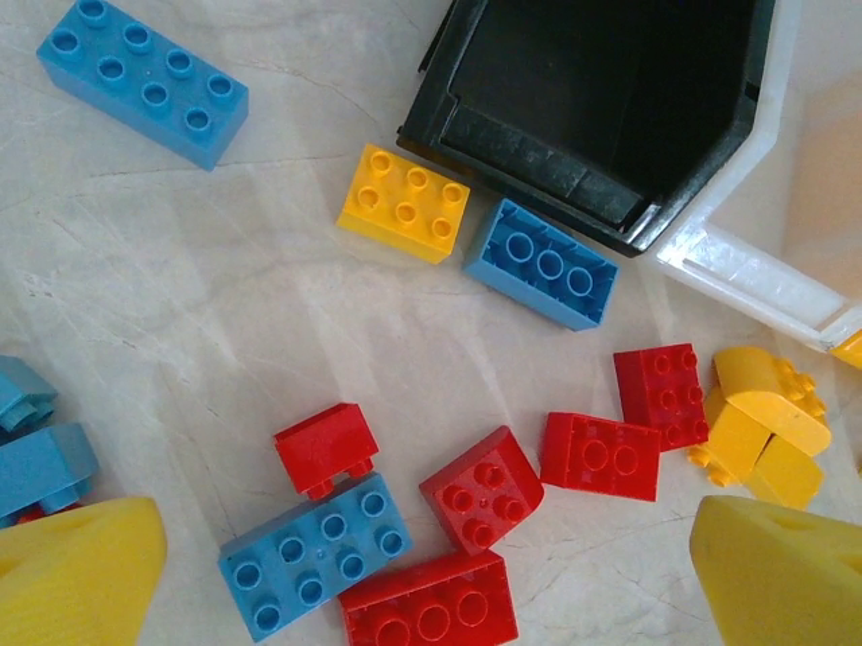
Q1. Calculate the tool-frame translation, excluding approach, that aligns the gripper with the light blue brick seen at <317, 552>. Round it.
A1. Left by 4 cm; down by 8 cm.

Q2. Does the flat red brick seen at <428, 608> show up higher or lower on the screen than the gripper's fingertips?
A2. Lower.

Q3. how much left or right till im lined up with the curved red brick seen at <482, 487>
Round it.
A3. Right by 2 cm.

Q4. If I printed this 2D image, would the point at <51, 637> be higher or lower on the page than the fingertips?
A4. Lower.

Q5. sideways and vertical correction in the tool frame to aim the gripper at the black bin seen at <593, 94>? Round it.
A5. Right by 9 cm; up by 6 cm.

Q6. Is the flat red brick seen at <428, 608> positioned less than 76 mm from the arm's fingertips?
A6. No.

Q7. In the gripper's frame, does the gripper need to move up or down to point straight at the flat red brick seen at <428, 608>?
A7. Down.

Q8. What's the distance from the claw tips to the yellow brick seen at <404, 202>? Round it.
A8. 15 cm.

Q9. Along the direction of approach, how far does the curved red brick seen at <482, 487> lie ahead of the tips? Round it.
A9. 9 cm.

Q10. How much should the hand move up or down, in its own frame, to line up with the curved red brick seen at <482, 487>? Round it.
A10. Down by 8 cm.

